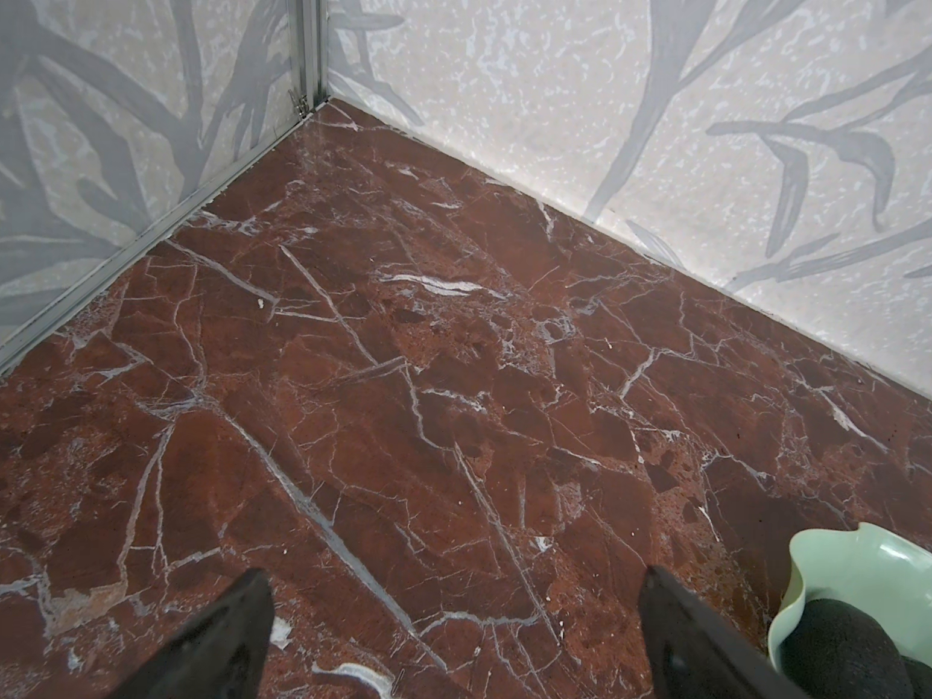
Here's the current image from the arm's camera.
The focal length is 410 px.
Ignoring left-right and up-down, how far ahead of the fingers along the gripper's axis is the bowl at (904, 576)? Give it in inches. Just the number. 5.3
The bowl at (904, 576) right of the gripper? Yes.
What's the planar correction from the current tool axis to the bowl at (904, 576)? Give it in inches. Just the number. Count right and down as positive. [13.1, 7.0]
